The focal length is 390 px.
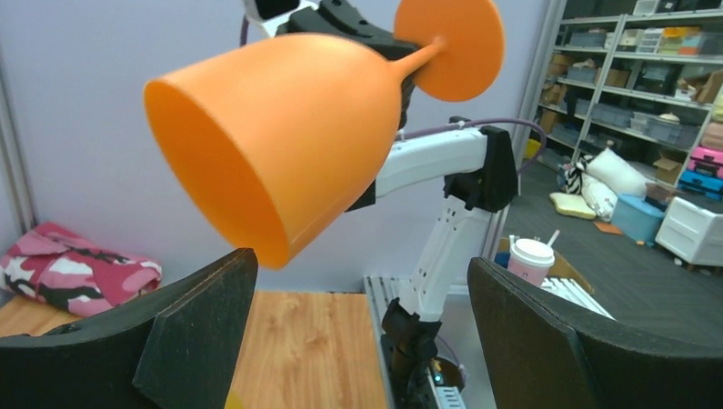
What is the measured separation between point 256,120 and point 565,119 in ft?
19.395

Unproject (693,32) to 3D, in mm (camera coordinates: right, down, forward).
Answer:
(3160, -1640, 3720)

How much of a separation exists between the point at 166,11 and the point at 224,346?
76.0 cm

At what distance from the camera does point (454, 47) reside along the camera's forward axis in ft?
0.751

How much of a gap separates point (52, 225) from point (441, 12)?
3.053 feet

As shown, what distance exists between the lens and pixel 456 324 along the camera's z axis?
839mm

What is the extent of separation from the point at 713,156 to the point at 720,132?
0.214 metres

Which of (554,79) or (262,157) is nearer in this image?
(262,157)

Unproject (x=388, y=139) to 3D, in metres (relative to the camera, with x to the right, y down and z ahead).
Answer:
(0.012, -0.028, 0.170)

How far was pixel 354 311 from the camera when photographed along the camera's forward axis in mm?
836

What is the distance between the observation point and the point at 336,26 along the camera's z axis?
302 millimetres

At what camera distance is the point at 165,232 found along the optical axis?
2.836 ft

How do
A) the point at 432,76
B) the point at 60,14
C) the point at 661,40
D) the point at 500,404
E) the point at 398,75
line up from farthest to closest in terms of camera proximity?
the point at 661,40
the point at 60,14
the point at 432,76
the point at 398,75
the point at 500,404

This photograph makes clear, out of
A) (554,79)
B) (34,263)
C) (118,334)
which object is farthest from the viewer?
(554,79)

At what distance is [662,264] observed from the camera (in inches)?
123.23

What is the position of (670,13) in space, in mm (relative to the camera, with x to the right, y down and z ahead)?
(3062, -1895, 3871)

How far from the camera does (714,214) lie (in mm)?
2915

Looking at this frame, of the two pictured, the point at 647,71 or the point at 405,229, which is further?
the point at 647,71

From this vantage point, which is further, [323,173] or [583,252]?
[583,252]

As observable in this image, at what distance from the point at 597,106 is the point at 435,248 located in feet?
16.538

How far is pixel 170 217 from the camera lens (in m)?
0.852

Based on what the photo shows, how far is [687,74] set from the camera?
3799 mm

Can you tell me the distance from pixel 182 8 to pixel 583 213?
13.369 feet
